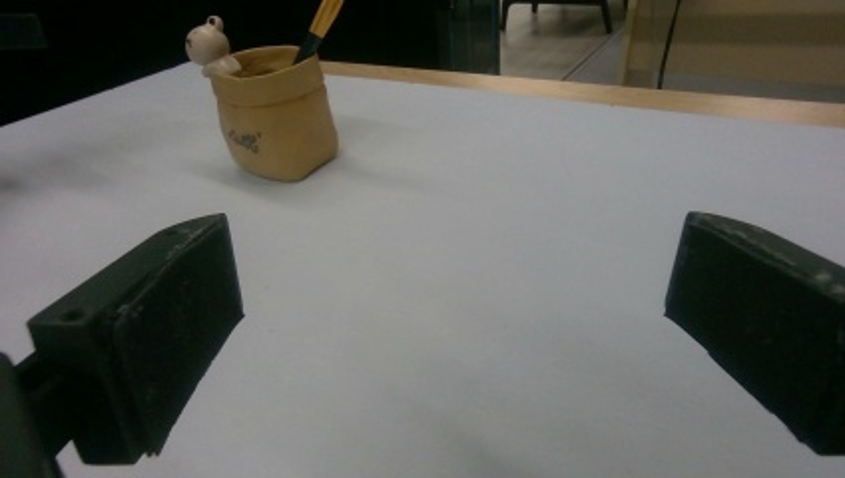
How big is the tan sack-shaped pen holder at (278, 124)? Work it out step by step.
Actual size ≈ 10.4 cm
Opposite edges: (259, 49), (290, 181)
Size in the image = √((290 - 259)² + (181 - 49)²) = 136 px
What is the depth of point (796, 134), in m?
0.285
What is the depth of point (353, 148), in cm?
34.9
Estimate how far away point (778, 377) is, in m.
0.067
